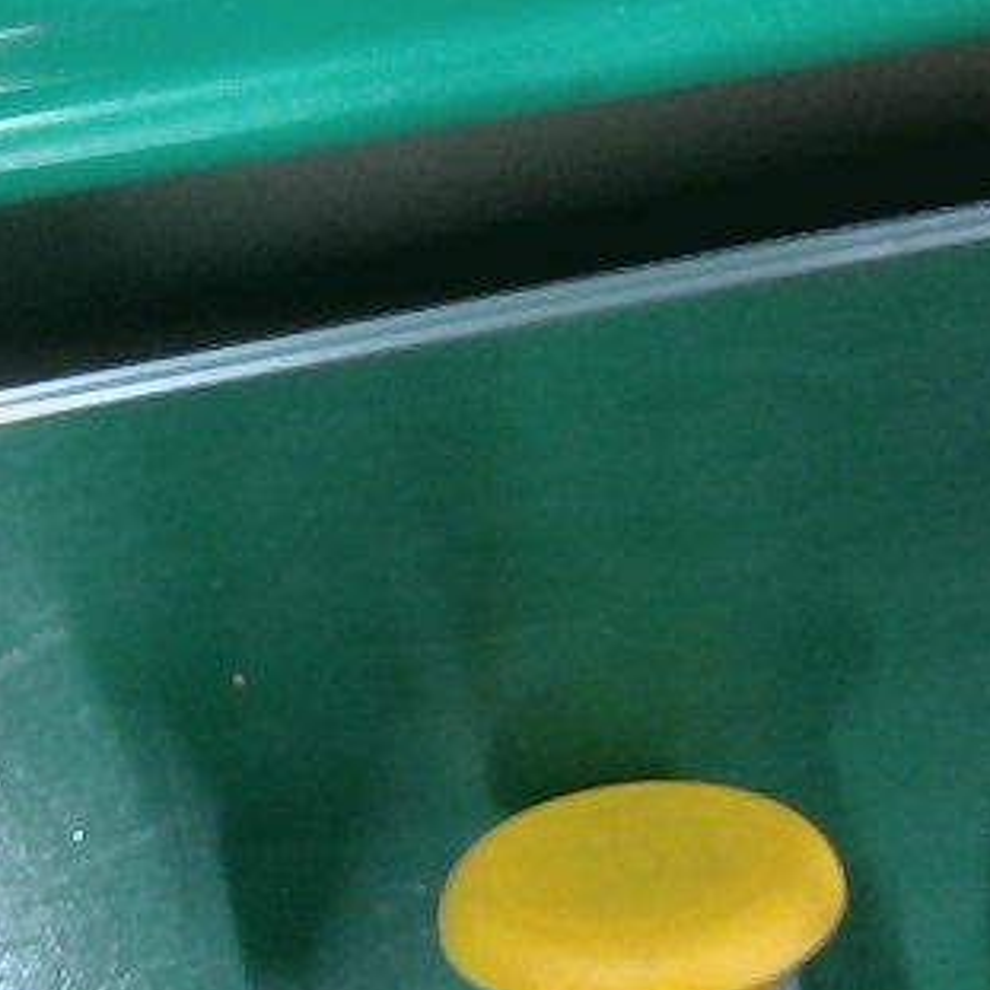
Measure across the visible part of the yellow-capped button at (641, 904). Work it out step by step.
Real size ≈ 3.8 cm
Edge pixels: (448, 953), (834, 857)
Size in the image = √((834 − 448)² + (953 − 857)²) = 398 px
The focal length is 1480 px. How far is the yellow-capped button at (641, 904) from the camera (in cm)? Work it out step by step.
Depth = focal length × real size / size in the image = 1480 × 3.8 / 398 = 14.1 cm
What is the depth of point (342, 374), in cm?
14.3
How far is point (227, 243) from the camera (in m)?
0.204
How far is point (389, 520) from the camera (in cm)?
14.8
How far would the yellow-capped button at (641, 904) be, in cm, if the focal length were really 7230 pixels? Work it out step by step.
Depth = focal length × real size / size in the image = 7230 × 3.8 / 398 = 69.0 cm
